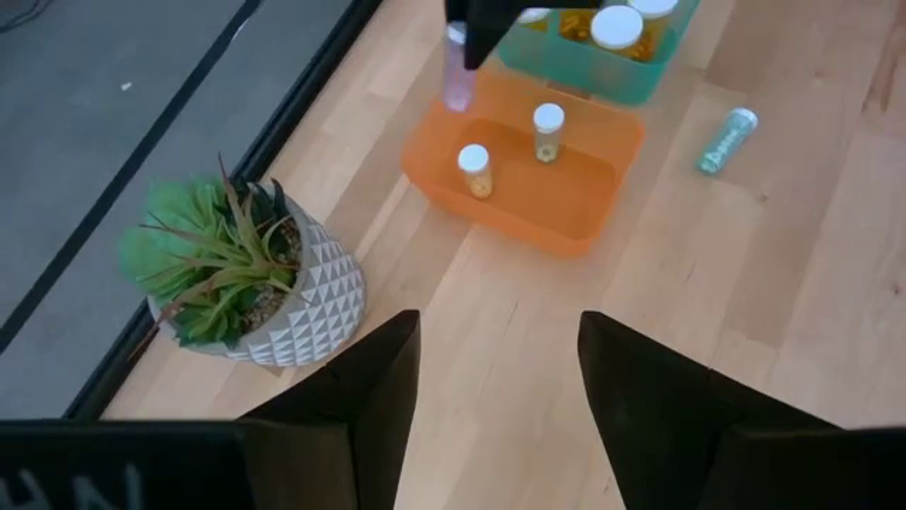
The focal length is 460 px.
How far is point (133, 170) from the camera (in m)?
1.652
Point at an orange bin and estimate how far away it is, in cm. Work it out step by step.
Position in the image: (548, 204)
Opposite edges: (426, 115), (615, 194)
Span in pixels = sqrt((615 - 426)^2 + (194 - 115)^2) = 205 px
Real span ≈ 19.5 cm
Depth = focal length * real span / span in pixels = 460 * 19.5 / 205 = 43.8 cm
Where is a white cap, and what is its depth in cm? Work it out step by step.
Position in the image: (620, 26)
Opposite edges: (591, 27), (641, 27)
Span in pixels = 641 - 591 = 50 px
Real span ≈ 4.5 cm
Depth = focal length * real span / span in pixels = 460 * 4.5 / 50 = 41.4 cm
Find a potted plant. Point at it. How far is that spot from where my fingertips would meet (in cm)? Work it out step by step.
Where the fingertips would meet: at (499, 339), depth ≈ 11.0 cm
Potted plant: at (249, 281), depth ≈ 30.3 cm
Forward = object depth - fingertip depth = 30.3 - 11.0 = 19.3 cm
Right of the fingertips ≈ -14.8 cm
Down from the fingertips ≈ -0.4 cm
Straight-line distance = sqrt(forward^2 + right^2 + down^2) = sqrt(19.3^2 + (-14.8)^2 + (-0.4)^2) = 24.3 cm
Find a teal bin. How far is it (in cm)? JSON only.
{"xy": [564, 61], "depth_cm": 45.4}
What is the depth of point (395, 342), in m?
0.088
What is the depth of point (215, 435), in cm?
3.7
